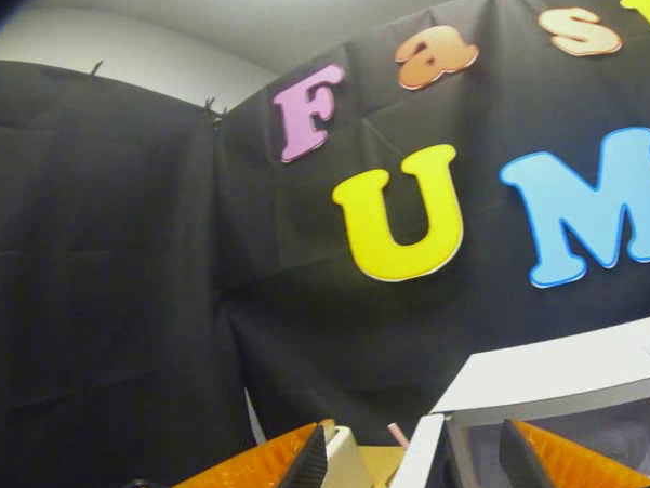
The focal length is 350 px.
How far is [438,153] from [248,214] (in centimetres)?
58.0

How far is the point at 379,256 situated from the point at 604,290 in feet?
1.614

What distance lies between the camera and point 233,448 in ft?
2.597

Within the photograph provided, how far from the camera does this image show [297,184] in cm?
98.0

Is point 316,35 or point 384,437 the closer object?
point 384,437

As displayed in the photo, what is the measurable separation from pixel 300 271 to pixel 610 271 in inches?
28.28

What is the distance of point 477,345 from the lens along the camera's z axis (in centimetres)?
64.5

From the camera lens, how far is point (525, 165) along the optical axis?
2.042ft

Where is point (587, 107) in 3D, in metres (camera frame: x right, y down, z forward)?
(0.513, -0.359, 0.542)

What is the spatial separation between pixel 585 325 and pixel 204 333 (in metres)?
0.912

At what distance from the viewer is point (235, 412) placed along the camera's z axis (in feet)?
2.822

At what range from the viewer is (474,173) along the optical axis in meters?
0.693

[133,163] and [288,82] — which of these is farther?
[288,82]

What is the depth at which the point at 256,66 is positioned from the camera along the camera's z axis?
2.208 m

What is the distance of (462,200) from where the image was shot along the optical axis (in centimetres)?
70.1

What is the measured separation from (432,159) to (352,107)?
0.318 meters

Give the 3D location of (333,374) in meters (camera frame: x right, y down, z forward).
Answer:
(0.010, 0.369, 0.827)

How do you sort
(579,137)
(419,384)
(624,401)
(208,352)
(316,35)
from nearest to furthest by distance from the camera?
(624,401) → (579,137) → (419,384) → (208,352) → (316,35)

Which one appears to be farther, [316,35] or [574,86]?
[316,35]

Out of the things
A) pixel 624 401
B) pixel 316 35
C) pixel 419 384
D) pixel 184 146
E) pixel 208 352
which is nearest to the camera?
pixel 624 401

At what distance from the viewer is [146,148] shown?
95.7 centimetres

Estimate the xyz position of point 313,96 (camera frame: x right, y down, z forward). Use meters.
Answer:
(-0.062, -0.517, 1.009)

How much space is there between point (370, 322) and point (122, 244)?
674 millimetres
